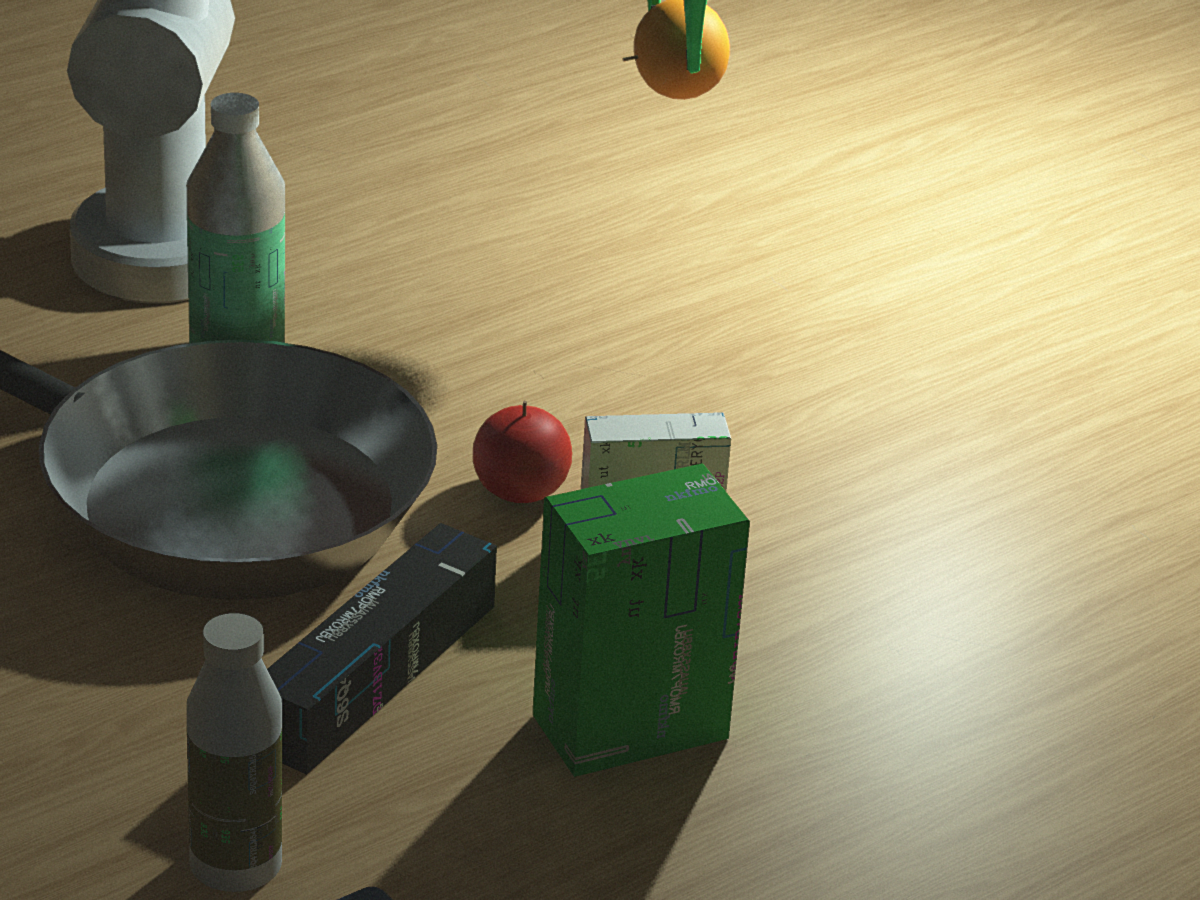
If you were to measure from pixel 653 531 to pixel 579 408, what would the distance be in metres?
0.381

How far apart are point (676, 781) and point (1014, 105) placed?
866 millimetres

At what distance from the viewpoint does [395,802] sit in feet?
5.816

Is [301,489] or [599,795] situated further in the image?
[301,489]

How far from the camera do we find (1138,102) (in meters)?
2.505

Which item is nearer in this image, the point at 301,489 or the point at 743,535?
the point at 743,535

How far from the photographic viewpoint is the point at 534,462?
6.494 ft

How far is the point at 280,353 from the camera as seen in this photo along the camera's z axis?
206.7 centimetres

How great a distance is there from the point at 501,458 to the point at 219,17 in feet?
1.252

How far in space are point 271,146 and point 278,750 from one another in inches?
31.36

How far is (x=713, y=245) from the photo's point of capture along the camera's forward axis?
2289mm

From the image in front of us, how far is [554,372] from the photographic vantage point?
2.141m

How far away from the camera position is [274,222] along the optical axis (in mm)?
2053

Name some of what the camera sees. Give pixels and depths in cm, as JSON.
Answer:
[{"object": "box", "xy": [381, 641], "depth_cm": 181.5}, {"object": "pan", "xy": [232, 463], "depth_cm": 202.6}]

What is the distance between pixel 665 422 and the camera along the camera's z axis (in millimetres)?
1951

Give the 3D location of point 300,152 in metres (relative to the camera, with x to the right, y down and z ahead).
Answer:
(-0.218, -0.216, 2.368)

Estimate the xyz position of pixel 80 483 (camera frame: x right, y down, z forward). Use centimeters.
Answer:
(-31.7, 2.0, 198.6)

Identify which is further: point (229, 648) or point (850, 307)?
point (850, 307)
